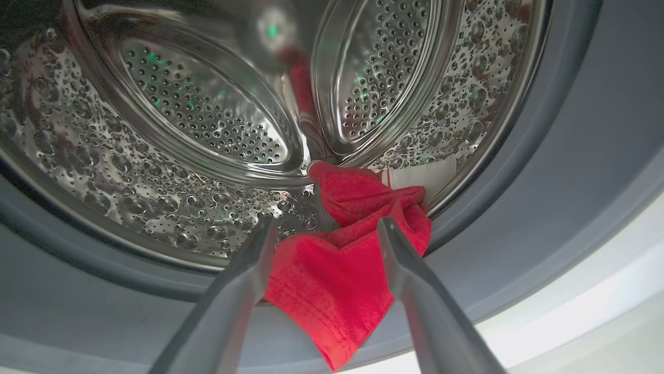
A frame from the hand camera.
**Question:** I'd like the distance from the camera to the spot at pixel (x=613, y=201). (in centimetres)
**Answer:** 9.8 centimetres

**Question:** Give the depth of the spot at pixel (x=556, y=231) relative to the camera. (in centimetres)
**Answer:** 12.0 centimetres

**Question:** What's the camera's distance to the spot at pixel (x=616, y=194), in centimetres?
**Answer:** 9.6 centimetres

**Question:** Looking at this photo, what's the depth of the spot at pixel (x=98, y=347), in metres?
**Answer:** 0.146 metres

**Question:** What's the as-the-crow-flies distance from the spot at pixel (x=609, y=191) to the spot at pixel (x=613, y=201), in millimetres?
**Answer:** 5 millimetres

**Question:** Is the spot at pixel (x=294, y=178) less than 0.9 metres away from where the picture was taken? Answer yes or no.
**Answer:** Yes

